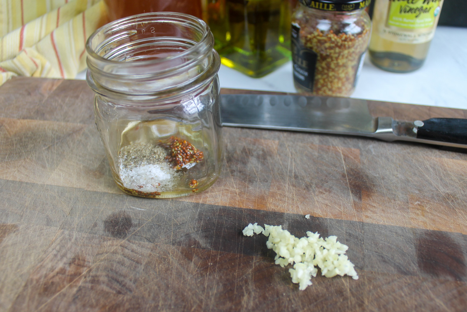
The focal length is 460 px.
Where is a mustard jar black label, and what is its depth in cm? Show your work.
Pixel: (302, 61)
Endpoints: (294, 23), (309, 91)
Span in pixels = sqrt((309 - 294)**2 + (91 - 23)**2) = 70 px
True span ~ 5.4 cm
Depth = focal length * true span / span in pixels = 460 * 5.4 / 70 = 35.5 cm
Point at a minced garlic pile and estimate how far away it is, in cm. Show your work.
Pixel: (305, 254)
Endpoints: (243, 230), (357, 275)
Span in pixels = sqrt((357 - 243)**2 + (275 - 230)**2) = 123 px
True span ~ 6.6 cm
Depth = focal length * true span / span in pixels = 460 * 6.6 / 123 = 24.7 cm
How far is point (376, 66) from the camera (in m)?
0.430
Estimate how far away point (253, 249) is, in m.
0.257
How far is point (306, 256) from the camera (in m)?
0.250
